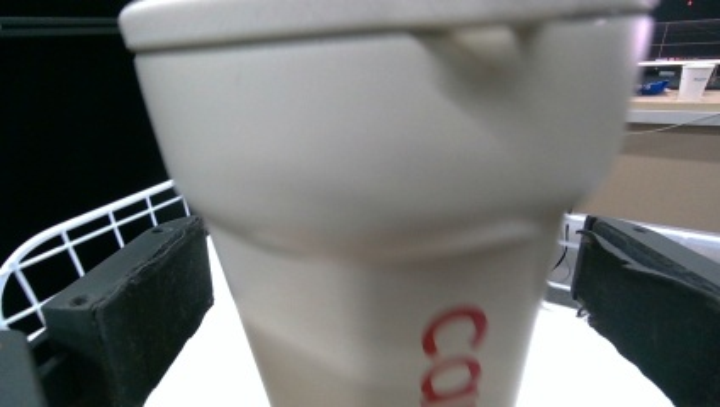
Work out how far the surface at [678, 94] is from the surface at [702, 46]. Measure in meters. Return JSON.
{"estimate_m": 0.319}
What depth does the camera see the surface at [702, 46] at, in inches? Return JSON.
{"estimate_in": 52.3}
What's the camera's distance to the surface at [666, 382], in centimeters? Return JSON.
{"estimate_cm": 6.7}
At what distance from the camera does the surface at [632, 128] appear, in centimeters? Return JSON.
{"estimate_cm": 118.0}
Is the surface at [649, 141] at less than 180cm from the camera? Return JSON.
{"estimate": true}
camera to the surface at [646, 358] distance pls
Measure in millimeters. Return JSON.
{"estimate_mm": 70}
